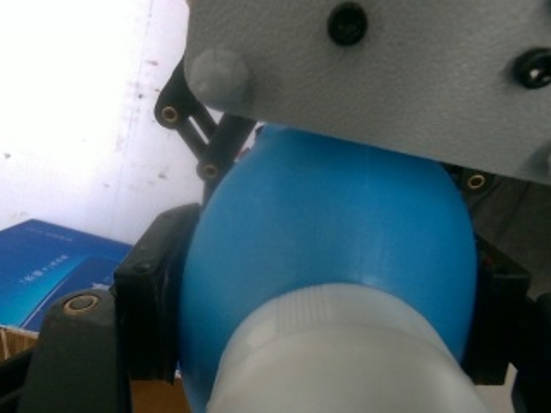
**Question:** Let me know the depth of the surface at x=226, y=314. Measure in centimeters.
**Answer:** About 7.3 cm from the camera.

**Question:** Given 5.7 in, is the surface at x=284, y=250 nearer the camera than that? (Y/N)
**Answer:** Y

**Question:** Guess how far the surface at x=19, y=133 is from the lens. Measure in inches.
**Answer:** Somewhere near 13.9 in.

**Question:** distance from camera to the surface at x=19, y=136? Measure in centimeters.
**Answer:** Around 35.3 cm.

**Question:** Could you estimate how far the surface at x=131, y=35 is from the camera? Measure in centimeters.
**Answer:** It's 32.8 cm away.

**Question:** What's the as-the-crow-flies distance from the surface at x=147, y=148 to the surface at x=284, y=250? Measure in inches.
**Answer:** Somewhere around 12.4 in.

